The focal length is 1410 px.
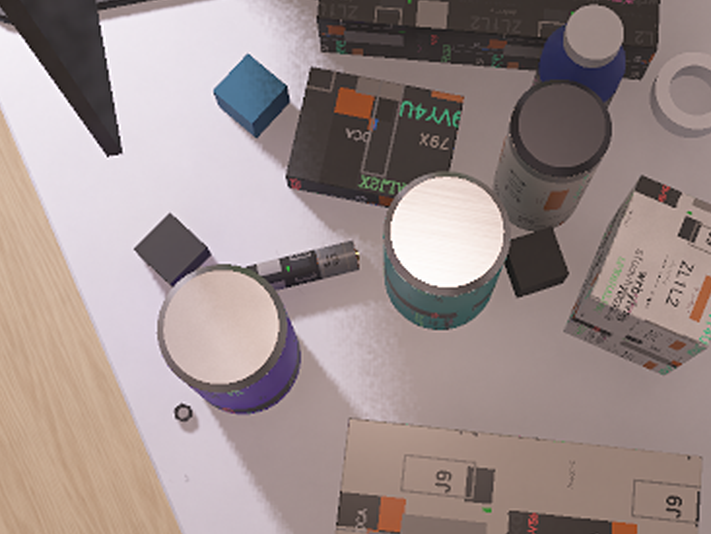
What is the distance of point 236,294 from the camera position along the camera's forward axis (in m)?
0.72

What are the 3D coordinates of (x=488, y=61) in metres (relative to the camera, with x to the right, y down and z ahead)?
(0.081, -0.126, 0.856)

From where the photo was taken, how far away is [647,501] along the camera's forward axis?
0.74 m

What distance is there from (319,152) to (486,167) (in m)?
0.10

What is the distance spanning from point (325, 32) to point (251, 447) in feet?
0.81

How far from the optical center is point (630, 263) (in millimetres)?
721

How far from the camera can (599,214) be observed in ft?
2.78

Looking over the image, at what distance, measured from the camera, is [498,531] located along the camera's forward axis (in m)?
0.74

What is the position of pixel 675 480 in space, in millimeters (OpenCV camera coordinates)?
(169, 113, 741)

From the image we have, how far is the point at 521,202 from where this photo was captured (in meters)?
0.79

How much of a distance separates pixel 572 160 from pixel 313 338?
0.21 meters

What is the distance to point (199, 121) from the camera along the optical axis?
0.86m

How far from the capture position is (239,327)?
0.71m
